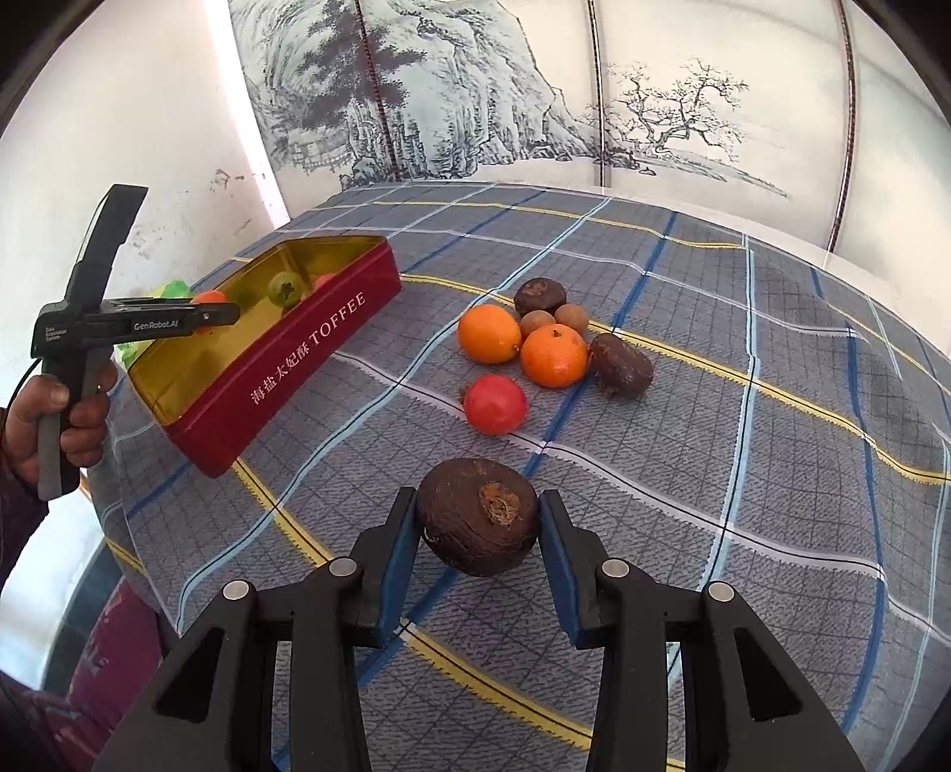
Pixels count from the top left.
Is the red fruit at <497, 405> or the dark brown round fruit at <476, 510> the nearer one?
the dark brown round fruit
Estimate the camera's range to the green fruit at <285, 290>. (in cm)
about 30.7 centimetres
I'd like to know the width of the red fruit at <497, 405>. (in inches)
about 1.2 inches
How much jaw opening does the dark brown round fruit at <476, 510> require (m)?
about 0.037 metres
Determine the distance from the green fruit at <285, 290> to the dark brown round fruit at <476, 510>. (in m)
about 0.308 metres
